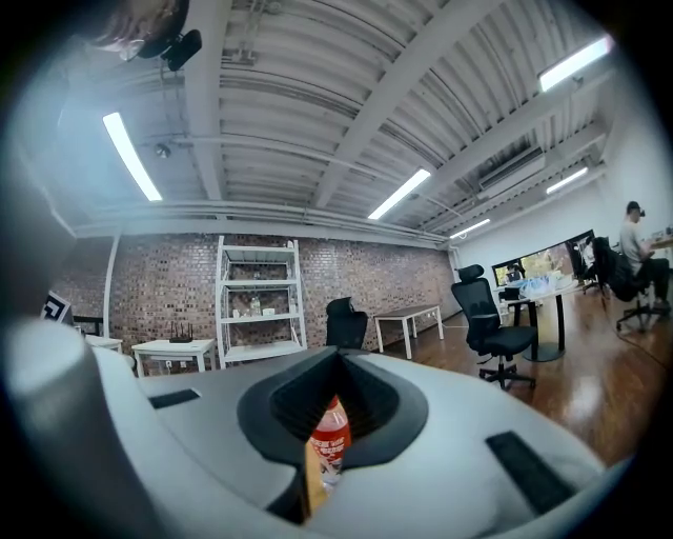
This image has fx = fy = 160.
How far into the scene is the surface at (366, 190), counting from the camera, in feet?
Answer: 8.4 ft
How far away from the viewer does the surface at (212, 323) sit, in feet?
Answer: 5.8 ft
Given the surface at (279, 298) and the surface at (427, 328), return the one closer to the camera.
Answer: the surface at (279, 298)
Which is nearer in depth, the surface at (325, 305) or the surface at (306, 173)?
Answer: the surface at (306, 173)
Looking at this photo, what's the depth of the surface at (444, 148), in feet?
Answer: 5.6 ft
